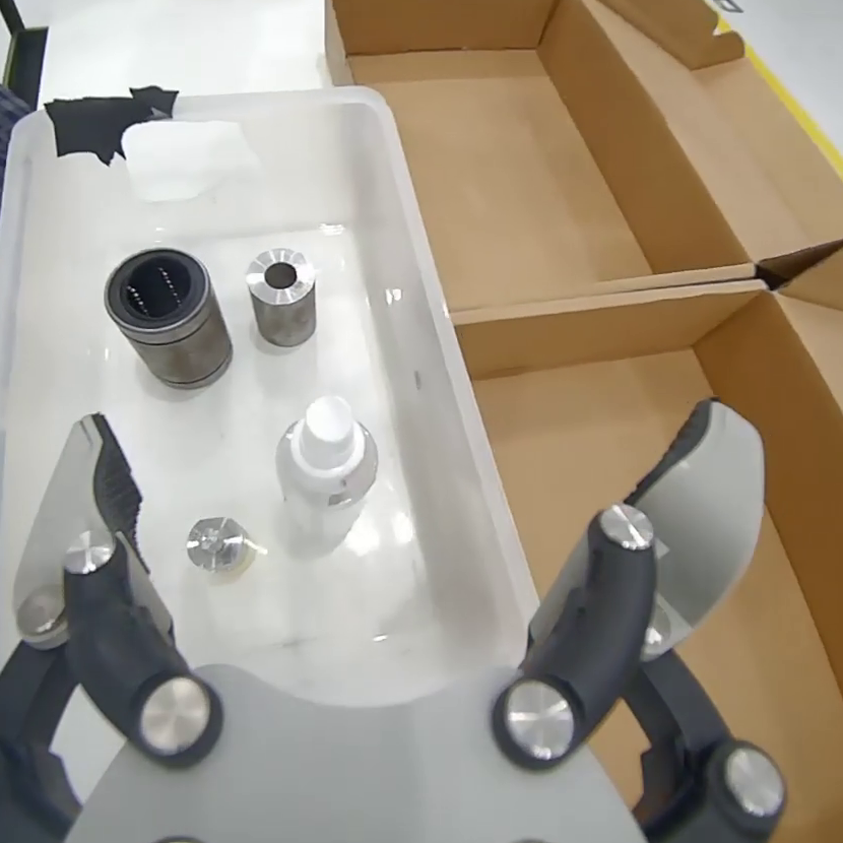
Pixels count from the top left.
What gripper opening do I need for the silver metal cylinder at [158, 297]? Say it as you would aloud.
Two inches.

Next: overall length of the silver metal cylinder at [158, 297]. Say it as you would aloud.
Three inches.

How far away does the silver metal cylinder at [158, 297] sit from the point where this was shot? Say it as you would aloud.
Eleven inches.

